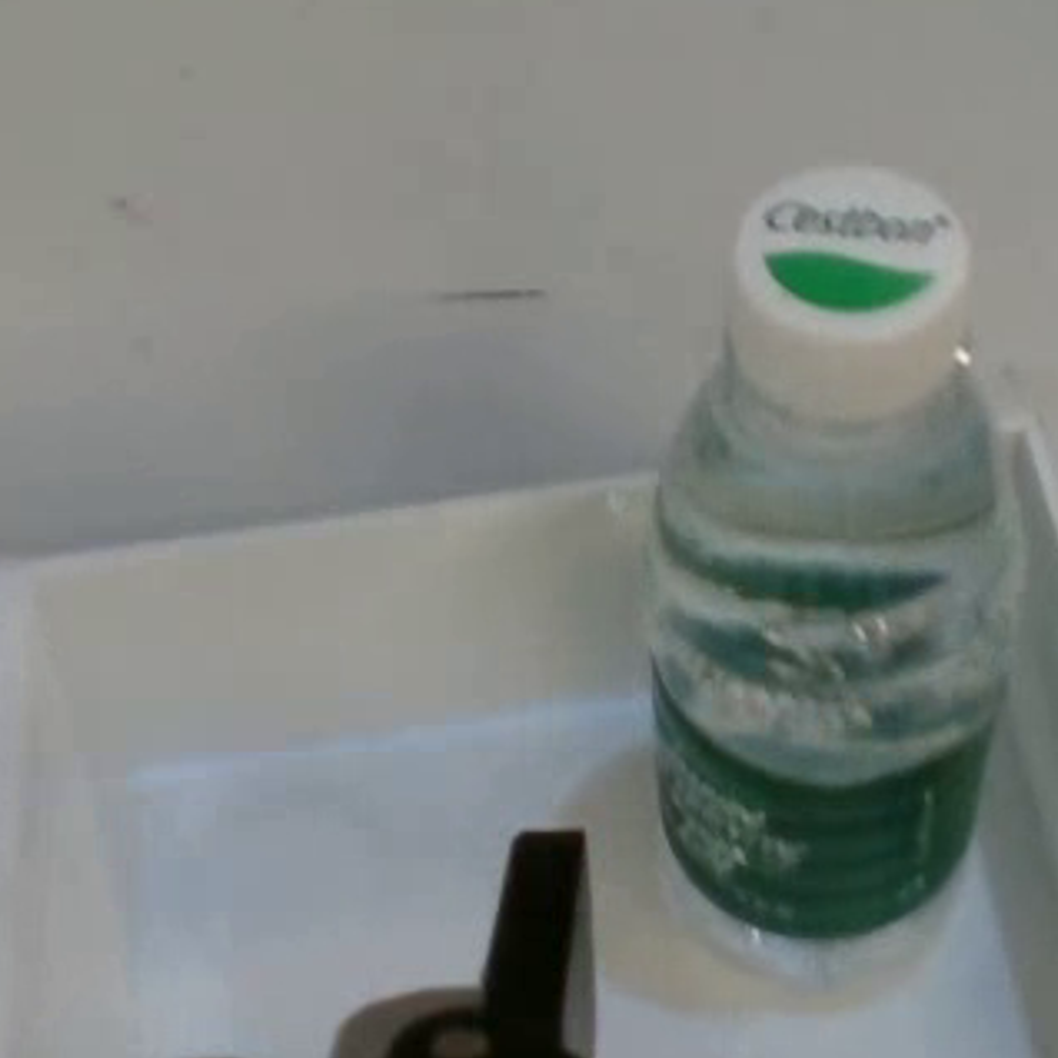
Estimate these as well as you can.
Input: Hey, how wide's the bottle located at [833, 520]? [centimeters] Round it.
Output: about 6 cm
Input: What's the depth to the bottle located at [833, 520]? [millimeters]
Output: about 280 mm
